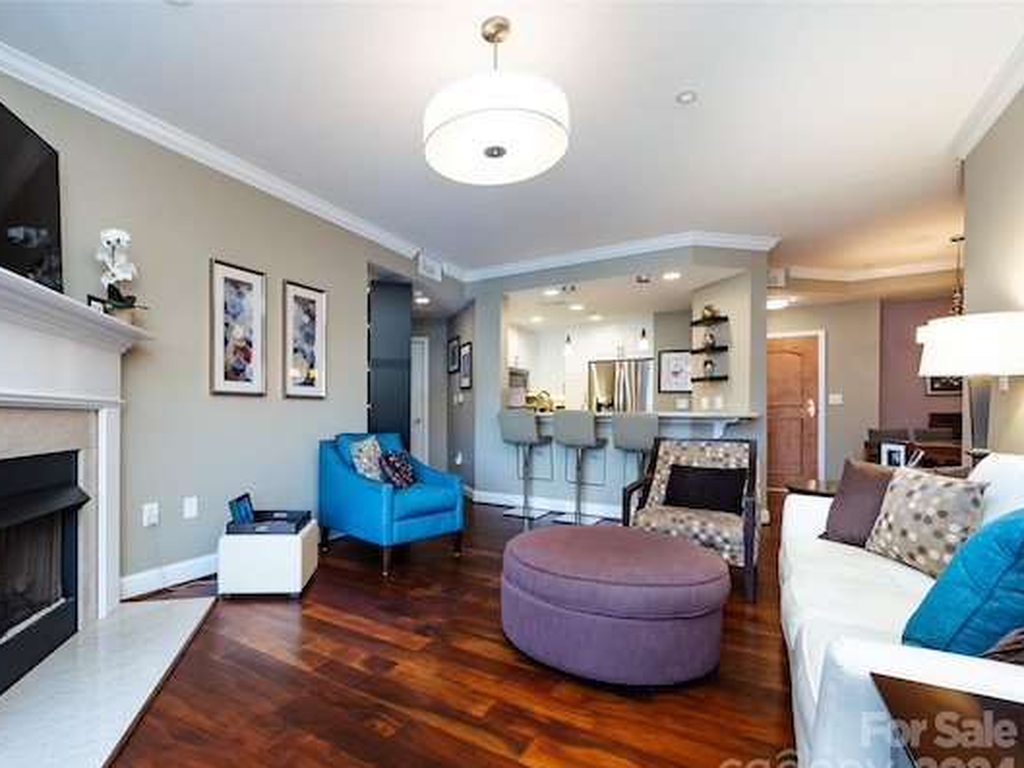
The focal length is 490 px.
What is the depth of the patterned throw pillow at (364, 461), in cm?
337.1
